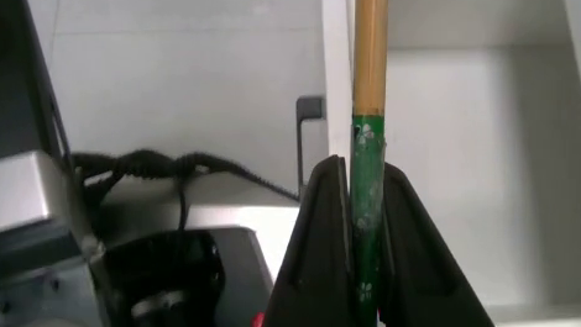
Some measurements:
Tell me by how much the point at (144,253) is farther from the camera than the point at (490,21). No need to be exact. -> about 19 centimetres
quick q: the point at (195,194) under 30 centimetres from the cam? -> no
Give me the depth of the point at (89,45). No need to be exact. -> about 96 centimetres
The point at (224,177) closer than 50 centimetres to the lens? -> no
What distance is the point at (293,1) from the camera at? No need to be exact. -> about 92 centimetres
If I'm looking through this camera, how far away is the point at (535,4)? No need to be exact. -> about 38 centimetres
Can you estimate how far the point at (293,1) is from the point at (89,45)? No need to be exact. -> about 47 centimetres
For the log: distance between the point at (144,253) and the point at (224,177)? No need to be exact. -> about 16 centimetres
